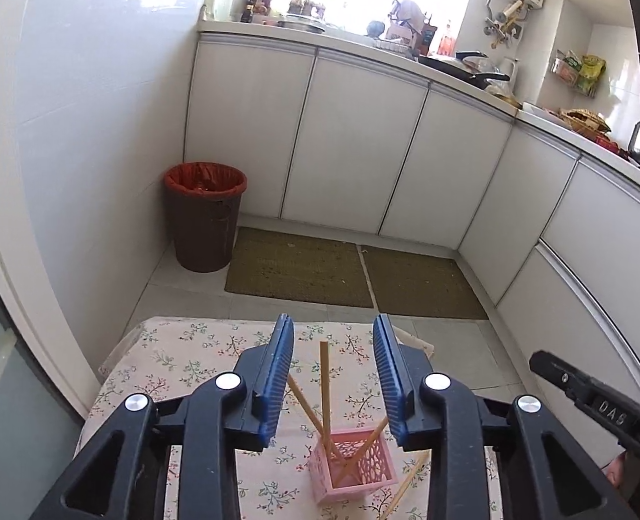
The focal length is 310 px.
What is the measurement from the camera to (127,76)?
18.76 inches

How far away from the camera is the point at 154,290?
34.02 inches

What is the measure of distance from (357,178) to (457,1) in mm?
1254

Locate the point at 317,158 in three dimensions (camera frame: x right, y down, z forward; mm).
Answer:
(-10, -357, 1051)

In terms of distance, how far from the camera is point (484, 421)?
0.216 ft

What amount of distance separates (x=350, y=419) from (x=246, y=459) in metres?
0.17

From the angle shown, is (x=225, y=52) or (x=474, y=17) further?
(x=474, y=17)

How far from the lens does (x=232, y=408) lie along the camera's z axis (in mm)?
74

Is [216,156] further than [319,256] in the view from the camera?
No

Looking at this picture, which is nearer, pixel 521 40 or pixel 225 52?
pixel 225 52

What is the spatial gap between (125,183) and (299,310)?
24.61 inches

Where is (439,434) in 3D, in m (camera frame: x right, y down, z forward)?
(0.029, 0.044, 0.065)

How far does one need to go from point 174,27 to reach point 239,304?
0.83 meters

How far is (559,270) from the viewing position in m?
0.74

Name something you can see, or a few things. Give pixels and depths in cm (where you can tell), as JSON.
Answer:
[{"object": "pink basket", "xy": [353, 464]}, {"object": "tabletop", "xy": [176, 357], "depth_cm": 43.6}]

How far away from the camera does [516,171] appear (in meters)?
0.96

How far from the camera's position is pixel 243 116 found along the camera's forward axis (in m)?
0.94

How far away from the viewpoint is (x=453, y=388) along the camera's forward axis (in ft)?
0.24
